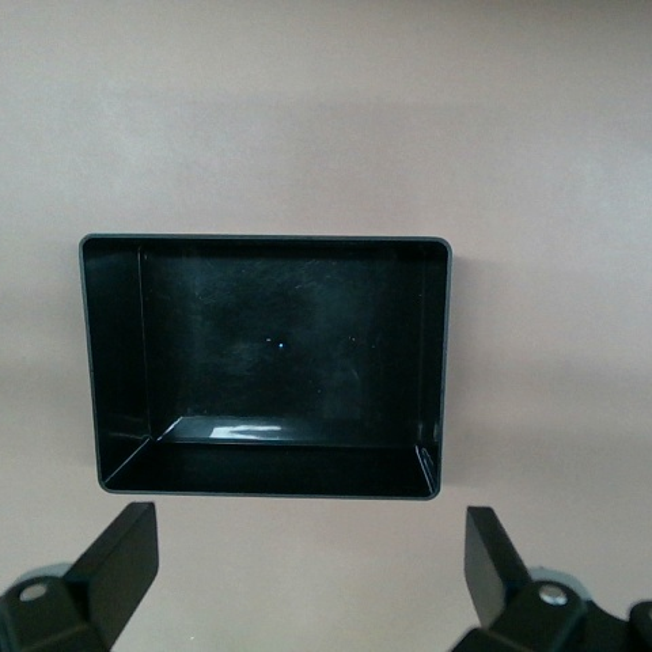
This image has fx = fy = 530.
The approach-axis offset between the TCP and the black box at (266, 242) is 0.36 meters.
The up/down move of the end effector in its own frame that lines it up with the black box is 0.10 meters up.
